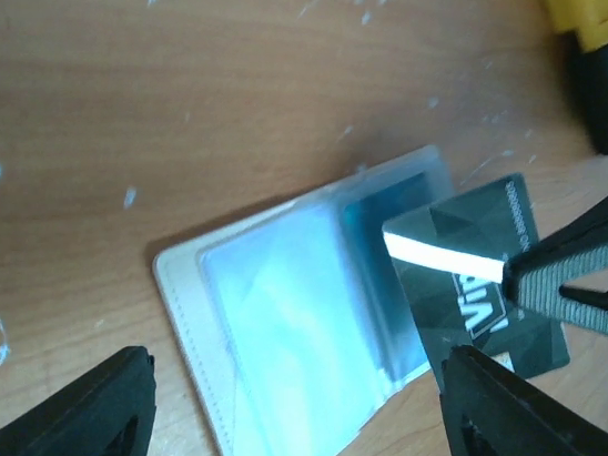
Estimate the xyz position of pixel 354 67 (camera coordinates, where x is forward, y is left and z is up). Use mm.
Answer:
(194, -23, 73)

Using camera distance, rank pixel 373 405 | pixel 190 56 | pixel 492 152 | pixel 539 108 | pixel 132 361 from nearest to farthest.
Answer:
pixel 132 361 < pixel 190 56 < pixel 373 405 < pixel 492 152 < pixel 539 108

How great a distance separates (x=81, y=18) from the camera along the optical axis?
0.124m

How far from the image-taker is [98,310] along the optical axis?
0.420 feet

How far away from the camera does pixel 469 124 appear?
0.254 m

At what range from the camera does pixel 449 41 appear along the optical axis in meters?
0.241

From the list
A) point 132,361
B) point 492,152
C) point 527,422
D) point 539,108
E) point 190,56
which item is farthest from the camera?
point 539,108

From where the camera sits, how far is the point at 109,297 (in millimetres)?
130

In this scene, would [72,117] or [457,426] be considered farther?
[72,117]

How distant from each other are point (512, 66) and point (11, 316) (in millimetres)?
305

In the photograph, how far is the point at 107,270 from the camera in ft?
0.425

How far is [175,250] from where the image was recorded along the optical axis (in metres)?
0.143

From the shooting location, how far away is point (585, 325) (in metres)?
0.165

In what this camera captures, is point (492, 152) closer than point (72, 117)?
No

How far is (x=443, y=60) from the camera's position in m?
0.237

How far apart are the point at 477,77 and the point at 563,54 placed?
0.132m

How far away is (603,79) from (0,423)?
1.309 ft

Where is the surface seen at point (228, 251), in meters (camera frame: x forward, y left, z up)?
(0.154, 0.027, -0.008)

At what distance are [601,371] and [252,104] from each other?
394mm

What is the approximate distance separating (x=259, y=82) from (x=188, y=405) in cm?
11.8

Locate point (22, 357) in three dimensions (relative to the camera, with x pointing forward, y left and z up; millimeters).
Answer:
(116, 77, -35)

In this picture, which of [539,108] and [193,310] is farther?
[539,108]

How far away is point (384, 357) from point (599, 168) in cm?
30.6
